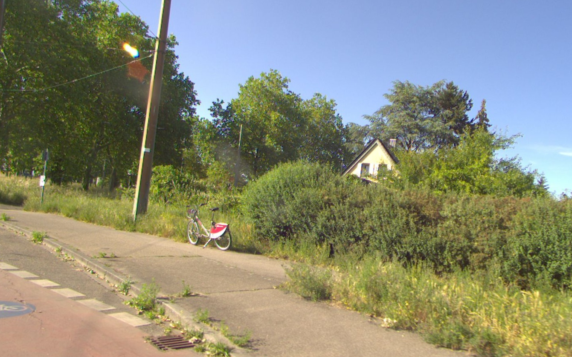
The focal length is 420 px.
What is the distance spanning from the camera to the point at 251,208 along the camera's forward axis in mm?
11800

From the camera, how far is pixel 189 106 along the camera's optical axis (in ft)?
192

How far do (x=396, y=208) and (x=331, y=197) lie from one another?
169cm

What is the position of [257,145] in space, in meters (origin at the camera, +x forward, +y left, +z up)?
(50.42, 3.25, 3.66)

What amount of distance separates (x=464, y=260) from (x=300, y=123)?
48.9 m

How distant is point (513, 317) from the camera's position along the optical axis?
15.7ft

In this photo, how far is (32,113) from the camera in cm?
3052

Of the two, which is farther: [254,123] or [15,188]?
[254,123]

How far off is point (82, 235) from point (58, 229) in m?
1.23

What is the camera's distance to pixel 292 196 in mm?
11436

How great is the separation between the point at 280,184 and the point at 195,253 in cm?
290

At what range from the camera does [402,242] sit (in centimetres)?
901

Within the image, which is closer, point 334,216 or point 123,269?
point 123,269

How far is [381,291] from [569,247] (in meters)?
4.03

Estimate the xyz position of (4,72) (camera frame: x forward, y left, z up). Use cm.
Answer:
(3018, 1830, 656)

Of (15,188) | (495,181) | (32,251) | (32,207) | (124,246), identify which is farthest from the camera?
(15,188)

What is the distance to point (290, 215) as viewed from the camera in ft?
35.5

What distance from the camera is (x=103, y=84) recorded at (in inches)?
1426

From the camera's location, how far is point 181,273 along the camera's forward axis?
7.66 meters

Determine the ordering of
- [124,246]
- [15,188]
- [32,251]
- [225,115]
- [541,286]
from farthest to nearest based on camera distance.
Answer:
[225,115], [15,188], [124,246], [32,251], [541,286]

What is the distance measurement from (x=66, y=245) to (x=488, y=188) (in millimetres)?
11202

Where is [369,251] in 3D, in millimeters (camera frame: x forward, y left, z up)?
(9523, -1938, -1615)

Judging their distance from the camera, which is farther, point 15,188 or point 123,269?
point 15,188
